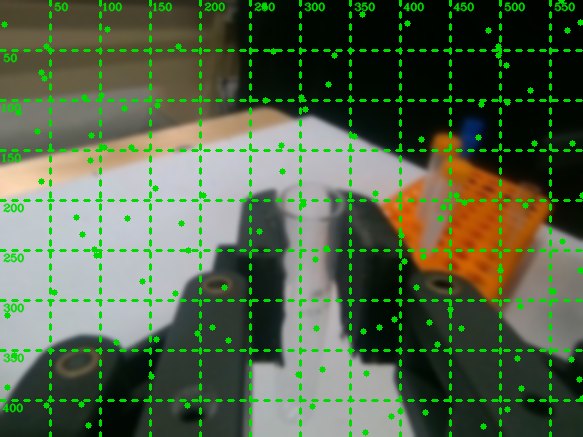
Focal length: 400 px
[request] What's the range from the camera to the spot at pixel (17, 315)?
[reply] 10.5 inches.
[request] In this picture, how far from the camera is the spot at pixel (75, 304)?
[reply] 11.2 inches.
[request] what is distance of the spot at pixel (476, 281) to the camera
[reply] 13.1 inches.
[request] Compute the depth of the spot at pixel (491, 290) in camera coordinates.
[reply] 12.6 inches.
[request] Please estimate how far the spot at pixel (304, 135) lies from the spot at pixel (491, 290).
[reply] 14.9 inches.
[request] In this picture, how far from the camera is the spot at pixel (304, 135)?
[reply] 24.4 inches.
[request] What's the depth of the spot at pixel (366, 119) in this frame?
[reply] 51.5 inches.
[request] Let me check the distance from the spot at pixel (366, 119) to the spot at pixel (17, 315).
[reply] 47.1 inches.
